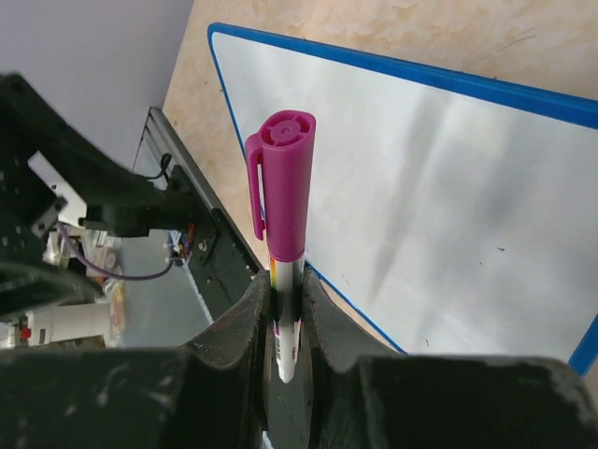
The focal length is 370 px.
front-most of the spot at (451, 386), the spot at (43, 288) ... spot at (451, 386)
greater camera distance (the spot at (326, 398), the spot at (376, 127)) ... spot at (376, 127)
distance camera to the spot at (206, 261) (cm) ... 55
